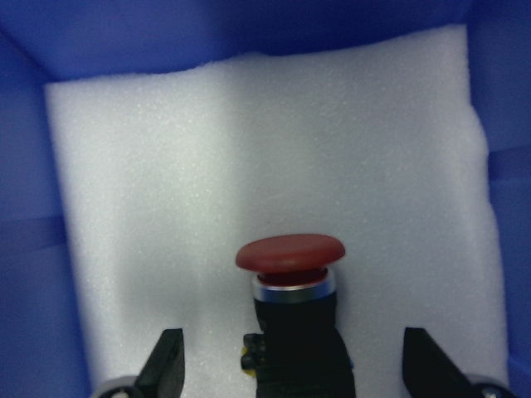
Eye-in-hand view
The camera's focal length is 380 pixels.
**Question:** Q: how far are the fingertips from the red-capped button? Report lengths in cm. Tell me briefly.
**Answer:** Looks like 5 cm.

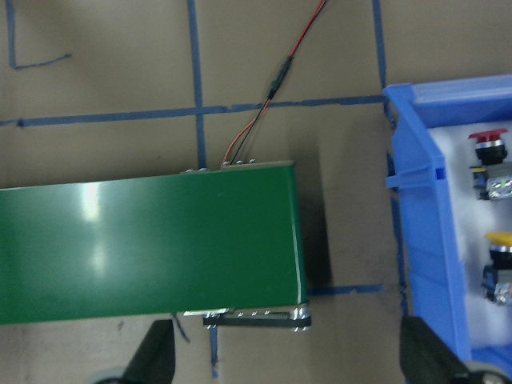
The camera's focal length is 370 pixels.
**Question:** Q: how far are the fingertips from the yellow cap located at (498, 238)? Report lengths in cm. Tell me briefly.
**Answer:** Looks like 35 cm.

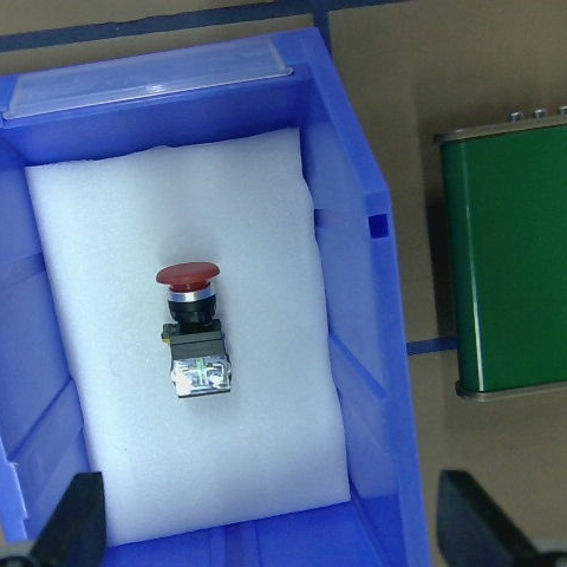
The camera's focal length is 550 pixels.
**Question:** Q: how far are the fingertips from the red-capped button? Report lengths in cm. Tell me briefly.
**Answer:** Looks like 17 cm.

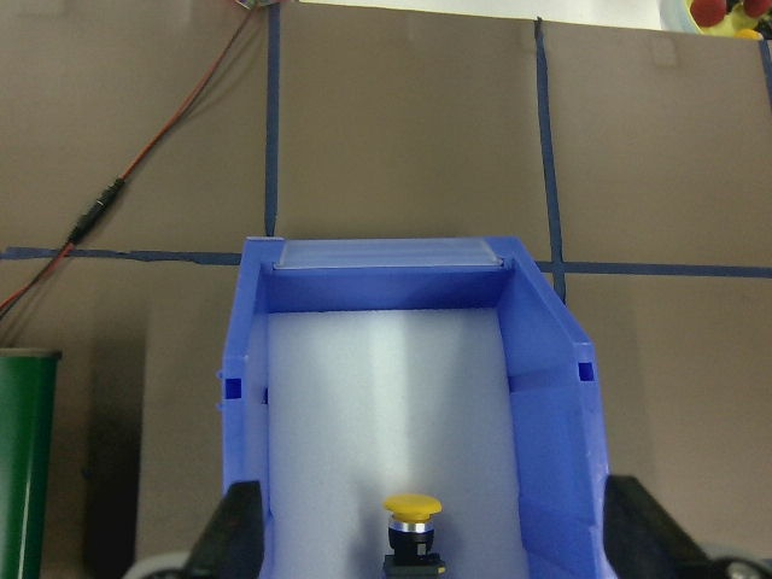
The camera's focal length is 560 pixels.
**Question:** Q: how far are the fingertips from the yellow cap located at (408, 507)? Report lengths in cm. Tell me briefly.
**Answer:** Looks like 21 cm.

